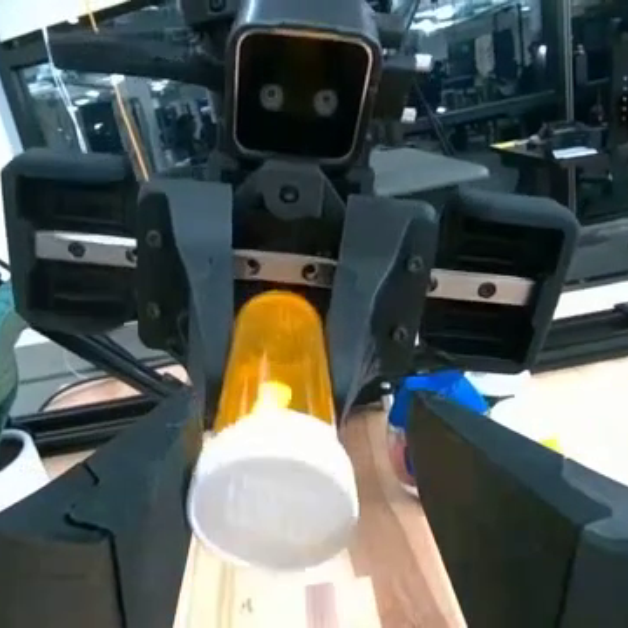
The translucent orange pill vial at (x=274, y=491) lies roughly 23 mm from the fingertips.
